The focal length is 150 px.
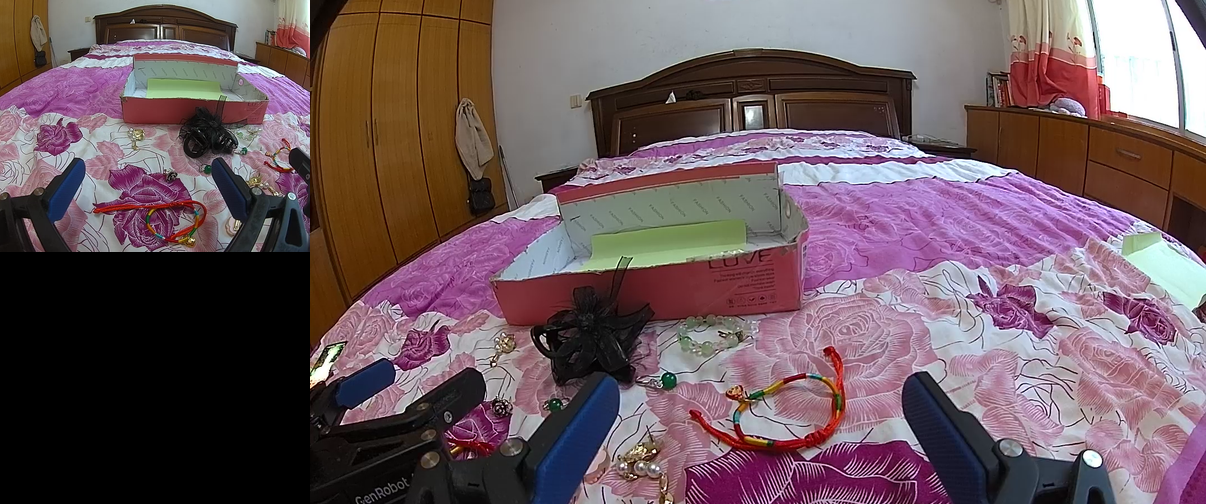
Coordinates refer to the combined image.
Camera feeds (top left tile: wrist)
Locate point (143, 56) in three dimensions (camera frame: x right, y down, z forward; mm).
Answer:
(-24, -160, 313)

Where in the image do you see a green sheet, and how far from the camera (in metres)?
(183, 89), 0.350 metres

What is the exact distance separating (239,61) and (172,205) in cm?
135.0

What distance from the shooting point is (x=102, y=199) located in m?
0.123

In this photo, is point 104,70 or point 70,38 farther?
point 70,38

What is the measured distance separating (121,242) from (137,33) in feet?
6.603

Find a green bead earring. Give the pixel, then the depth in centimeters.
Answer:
(207, 169), 16.0 centimeters

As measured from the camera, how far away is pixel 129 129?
0.217 m

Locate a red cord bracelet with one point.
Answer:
(173, 220)

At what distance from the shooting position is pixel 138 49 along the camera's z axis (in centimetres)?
116.9

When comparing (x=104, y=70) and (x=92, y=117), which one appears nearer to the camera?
(x=92, y=117)

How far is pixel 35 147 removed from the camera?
15.0cm

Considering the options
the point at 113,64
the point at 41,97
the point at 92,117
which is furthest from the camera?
the point at 113,64

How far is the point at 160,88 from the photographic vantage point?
35.2 centimetres

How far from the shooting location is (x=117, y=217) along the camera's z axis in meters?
0.109

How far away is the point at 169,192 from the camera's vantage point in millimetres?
138

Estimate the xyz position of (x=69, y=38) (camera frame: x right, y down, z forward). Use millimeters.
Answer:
(-1274, -1316, 1663)

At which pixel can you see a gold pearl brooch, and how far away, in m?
(136, 135), 0.208 m

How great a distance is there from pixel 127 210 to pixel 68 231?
5.9cm

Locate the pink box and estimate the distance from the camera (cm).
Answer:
(173, 112), 22.0 cm

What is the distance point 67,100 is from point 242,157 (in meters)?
0.347

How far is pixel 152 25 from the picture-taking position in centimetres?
159.6

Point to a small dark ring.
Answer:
(170,174)
